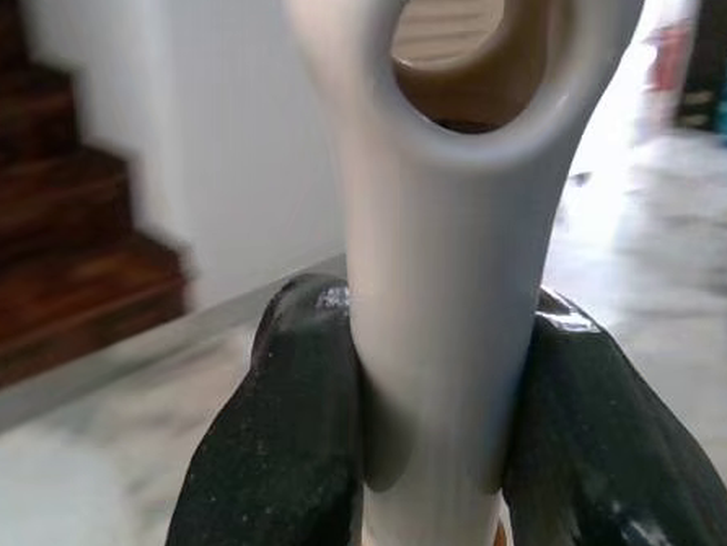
Q1. How far is the small broom handle near (457, 201) from where the picture was taken (meters)? Answer in JSON.
A1. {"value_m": 0.059}

Q2. State how much farther from the camera the spot at pixel (388, 532) is than the spot at pixel (465, 300). (in meters) Answer in JSON.
A2. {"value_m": 0.026}

Q3. Next: the spot at pixel (473, 545) or the spot at pixel (538, 83), which is closer to the camera? Answer in JSON.
A3. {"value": "spot at pixel (538, 83)"}

